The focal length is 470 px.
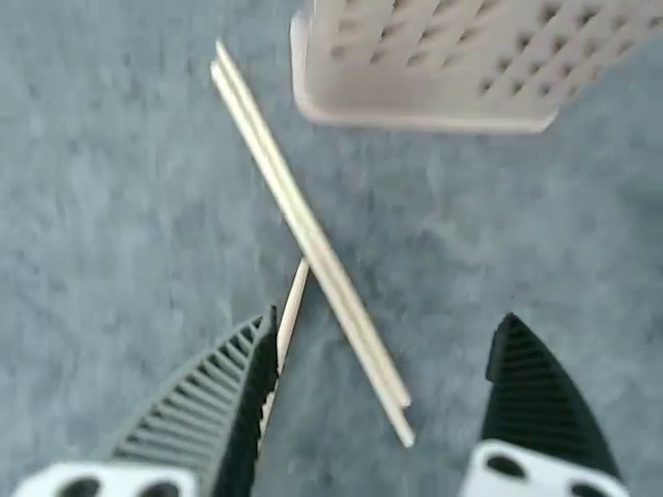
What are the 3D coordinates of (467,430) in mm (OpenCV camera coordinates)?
(59, 79, 203)

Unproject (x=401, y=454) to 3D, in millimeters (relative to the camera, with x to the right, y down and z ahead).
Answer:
(29, 86, 197)

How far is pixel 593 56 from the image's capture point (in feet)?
0.625

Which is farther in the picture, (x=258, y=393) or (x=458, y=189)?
(x=458, y=189)

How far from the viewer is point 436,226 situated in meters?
0.229

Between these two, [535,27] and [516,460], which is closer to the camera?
[516,460]

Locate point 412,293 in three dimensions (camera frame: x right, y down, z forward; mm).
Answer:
(38, 21, 217)

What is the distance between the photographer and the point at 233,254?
0.210 m

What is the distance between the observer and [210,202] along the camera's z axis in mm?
216

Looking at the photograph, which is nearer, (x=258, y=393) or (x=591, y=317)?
(x=258, y=393)

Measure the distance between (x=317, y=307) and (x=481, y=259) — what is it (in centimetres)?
8.4

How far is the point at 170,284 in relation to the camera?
0.663 feet

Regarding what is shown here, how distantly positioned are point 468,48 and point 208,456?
0.555ft

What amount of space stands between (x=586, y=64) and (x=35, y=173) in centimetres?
24.1

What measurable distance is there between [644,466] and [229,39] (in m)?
0.287

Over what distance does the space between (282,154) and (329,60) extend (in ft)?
0.175

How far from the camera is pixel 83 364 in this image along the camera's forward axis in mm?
188

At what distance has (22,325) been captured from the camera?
0.189 meters

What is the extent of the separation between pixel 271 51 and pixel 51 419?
0.197 m

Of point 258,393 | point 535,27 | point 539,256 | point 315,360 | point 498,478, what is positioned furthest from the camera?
point 539,256

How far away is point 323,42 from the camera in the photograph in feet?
0.603

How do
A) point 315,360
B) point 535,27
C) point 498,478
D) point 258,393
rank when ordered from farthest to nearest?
1. point 315,360
2. point 535,27
3. point 258,393
4. point 498,478

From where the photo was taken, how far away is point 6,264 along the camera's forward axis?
194 millimetres
